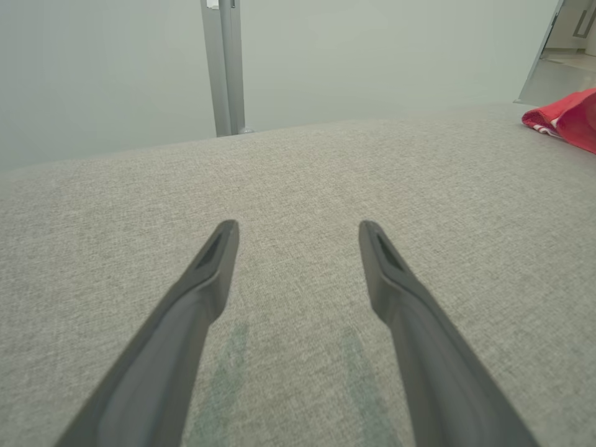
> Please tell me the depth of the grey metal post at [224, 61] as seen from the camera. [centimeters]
56.1
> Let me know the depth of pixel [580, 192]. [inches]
9.6
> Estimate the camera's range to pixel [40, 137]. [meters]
0.489
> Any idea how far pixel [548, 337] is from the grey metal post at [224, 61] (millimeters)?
613
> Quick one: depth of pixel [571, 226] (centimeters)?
20.5
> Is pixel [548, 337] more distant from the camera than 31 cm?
No
